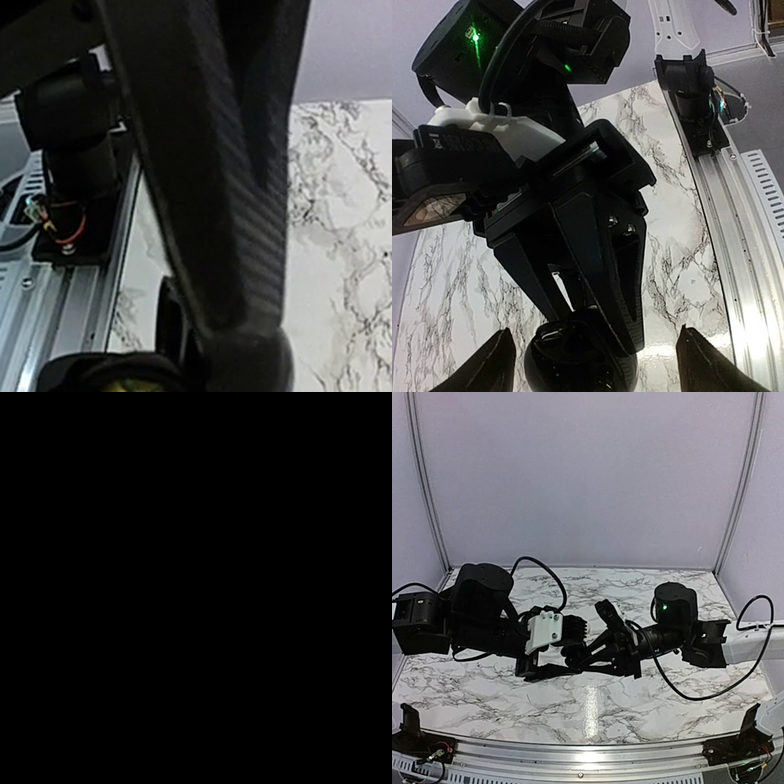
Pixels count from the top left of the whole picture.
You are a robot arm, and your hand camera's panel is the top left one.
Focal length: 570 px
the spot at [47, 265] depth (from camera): 18.7 inches
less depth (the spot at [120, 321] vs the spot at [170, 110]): the spot at [170, 110]
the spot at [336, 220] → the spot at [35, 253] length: 10.3 inches
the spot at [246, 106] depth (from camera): 2.9 inches
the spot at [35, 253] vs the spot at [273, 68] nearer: the spot at [273, 68]
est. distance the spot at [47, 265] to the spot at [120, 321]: 3.8 inches
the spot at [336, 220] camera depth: 19.2 inches
